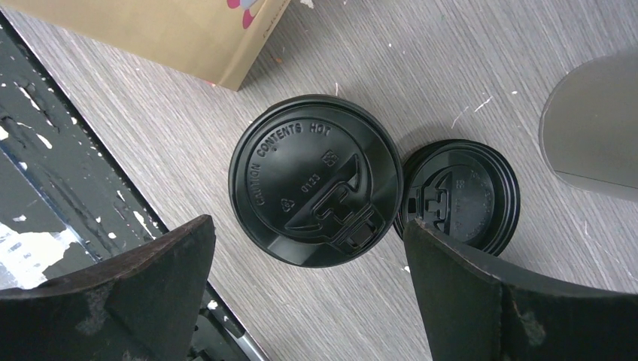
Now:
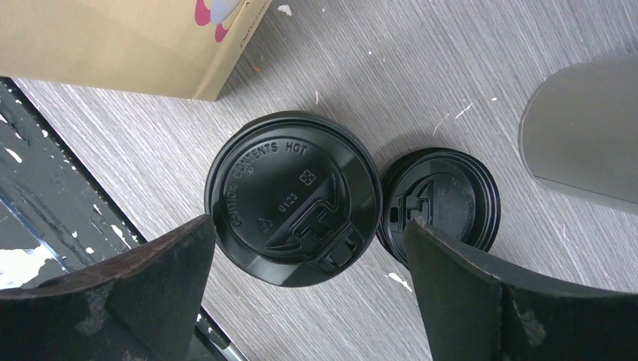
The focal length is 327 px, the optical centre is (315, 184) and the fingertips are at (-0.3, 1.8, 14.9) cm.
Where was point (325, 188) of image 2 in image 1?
[347, 170]
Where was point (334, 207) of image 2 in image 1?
[355, 189]
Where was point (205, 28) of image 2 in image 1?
[234, 12]
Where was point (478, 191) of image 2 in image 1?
[498, 184]
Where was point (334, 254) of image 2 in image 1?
[355, 235]
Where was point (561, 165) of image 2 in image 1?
[584, 158]
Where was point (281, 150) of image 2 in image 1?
[305, 131]
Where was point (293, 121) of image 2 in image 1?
[317, 103]
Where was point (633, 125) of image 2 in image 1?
out of view
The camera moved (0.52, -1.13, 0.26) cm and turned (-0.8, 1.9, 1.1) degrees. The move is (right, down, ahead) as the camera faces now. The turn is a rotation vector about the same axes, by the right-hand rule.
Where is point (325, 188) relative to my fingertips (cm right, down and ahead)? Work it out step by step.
Match in image 1: (347, 170)
Lens distortion: small
Corrected for the turn = (347, 170) rotated by (0.8, -1.9, -1.1) degrees = (336, 165)
Disparity in y = 165 - 188 = -23 px
Pixels from centre = 165 - 184 = -19 px
Depth = (focal length × move down - pixels from centre × move ahead) / disparity = (327 × (-1.13) - (-19) × 0.26) / (-23) = (-369.51 - (-4.94)) / (-23) = -364.57 / (-23) = 15.9 cm
Right of the camera = (x - centre x) × depth / focal length = (325 - 315) × 15.9 / 327 = 0.5 cm
Down from the camera = (y - centre y) × depth / focal length = (188 - 184) × 15.9 / 327 = 0.2 cm
Offset = (right, down, depth) - fingertips = (0.5, 0.2, 15.9) - (-0.3, 1.8, 14.9) = (0.8, -1.6, 1.0) cm
Between the fingers? no
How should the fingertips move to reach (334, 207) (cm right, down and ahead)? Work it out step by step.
Match in image 1: (355, 189)
Lens distortion: small
Corrected for the turn = (355, 189) rotated by (0.8, -1.9, -1.1) degrees = (344, 184)
Disparity in y = 184 - 207 = -23 px
Pixels from centre = 184 - 184 = 0 px
Depth = (focal length × move down - pixels from centre × move ahead) / disparity = (327 × (-1.13) - 0 × 0.26) / (-23) = (-369.51 - 0) / (-23) = -369.51 / (-23) = 16.1 cm
Right of the camera = (x - centre x) × depth / focal length = (334 - 315) × 16.1 / 327 = 0.9 cm
Down from the camera = (y - centre y) × depth / focal length = (207 - 184) × 16.1 / 327 = 1.1 cm
Offset = (right, down, depth) - fingertips = (0.9, 1.1, 16.1) - (-0.3, 1.8, 14.9) = (1.2, -0.7, 1.2) cm
Between the fingers? maybe
